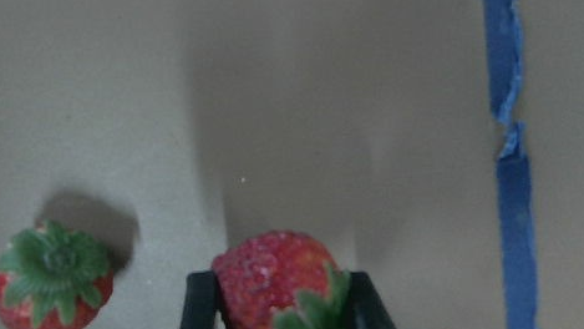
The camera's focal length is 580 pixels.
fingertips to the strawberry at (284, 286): 2.8 centimeters.
